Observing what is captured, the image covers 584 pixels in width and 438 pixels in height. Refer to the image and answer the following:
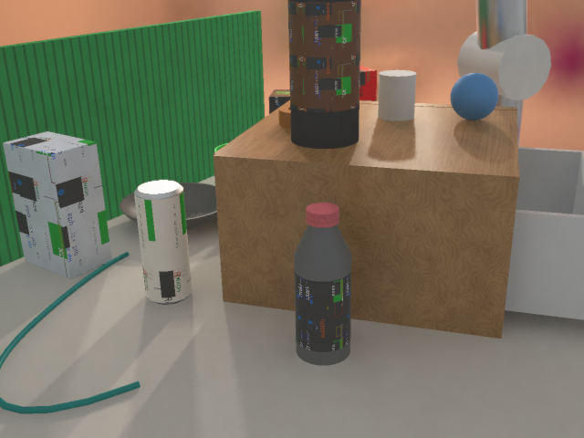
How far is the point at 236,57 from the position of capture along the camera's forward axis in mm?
1504

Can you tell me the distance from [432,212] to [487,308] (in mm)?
116

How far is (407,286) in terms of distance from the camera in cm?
69.3

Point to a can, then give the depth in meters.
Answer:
(163,241), 0.731 meters

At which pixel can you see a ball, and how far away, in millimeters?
[474,96], 789 millimeters

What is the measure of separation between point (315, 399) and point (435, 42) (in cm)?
351.2

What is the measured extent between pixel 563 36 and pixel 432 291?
350.1 cm

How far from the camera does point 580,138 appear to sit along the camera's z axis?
3.920m

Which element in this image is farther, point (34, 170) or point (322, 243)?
point (34, 170)

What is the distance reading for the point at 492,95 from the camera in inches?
31.19

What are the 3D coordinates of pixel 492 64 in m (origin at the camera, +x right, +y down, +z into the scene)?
(0.300, -0.232, 1.006)

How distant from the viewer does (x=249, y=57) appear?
60.76 inches

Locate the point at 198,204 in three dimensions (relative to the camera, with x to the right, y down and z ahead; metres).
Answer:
(-0.145, -0.022, 1.041)

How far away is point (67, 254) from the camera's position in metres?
0.816

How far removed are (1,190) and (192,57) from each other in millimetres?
497

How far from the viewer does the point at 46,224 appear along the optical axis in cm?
82.1

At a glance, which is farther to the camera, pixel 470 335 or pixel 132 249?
pixel 132 249

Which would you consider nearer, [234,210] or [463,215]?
[463,215]

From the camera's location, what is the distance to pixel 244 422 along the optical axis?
57.1cm
